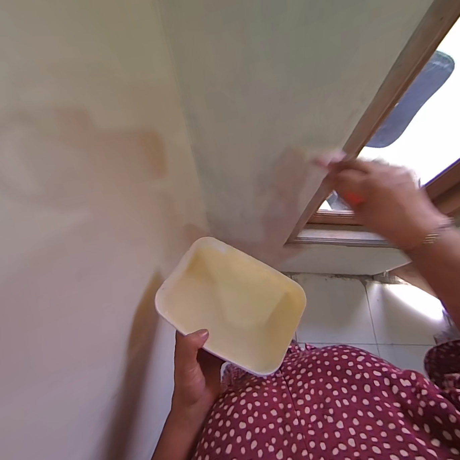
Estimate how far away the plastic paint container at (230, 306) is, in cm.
37.2
